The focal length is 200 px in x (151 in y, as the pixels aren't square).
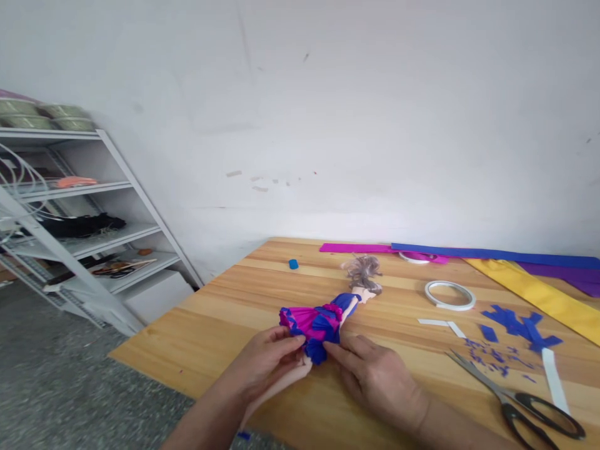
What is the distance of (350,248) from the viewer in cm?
67.8

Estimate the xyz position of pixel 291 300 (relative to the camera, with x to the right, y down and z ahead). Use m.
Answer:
(-0.018, 0.245, 0.486)

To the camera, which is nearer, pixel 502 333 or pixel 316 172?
pixel 502 333

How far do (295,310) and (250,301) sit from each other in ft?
0.601

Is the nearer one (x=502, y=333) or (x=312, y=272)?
(x=502, y=333)

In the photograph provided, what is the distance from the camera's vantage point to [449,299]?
1.314 ft

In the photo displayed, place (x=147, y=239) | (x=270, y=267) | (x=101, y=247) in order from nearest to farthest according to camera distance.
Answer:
(x=270, y=267), (x=101, y=247), (x=147, y=239)

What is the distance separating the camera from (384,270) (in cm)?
54.1

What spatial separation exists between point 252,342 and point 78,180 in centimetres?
116.1

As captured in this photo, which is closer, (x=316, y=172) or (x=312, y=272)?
(x=312, y=272)

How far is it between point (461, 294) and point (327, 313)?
0.315m

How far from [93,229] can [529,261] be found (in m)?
1.576

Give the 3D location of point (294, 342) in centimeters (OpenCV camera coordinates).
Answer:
(-0.6, 22.5, 28.7)

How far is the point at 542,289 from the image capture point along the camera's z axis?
0.387 meters

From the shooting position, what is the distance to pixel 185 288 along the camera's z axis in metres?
1.261

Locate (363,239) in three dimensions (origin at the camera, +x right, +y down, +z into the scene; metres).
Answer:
(0.234, 0.073, 0.701)

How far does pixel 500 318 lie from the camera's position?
0.347 meters

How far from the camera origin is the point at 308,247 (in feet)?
2.381

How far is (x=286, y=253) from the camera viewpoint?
70.1 cm

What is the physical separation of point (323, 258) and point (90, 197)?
1.453m

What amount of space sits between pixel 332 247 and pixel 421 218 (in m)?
0.318

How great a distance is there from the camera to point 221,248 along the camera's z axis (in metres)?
1.119

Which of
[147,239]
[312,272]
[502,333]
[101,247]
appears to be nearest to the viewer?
[502,333]
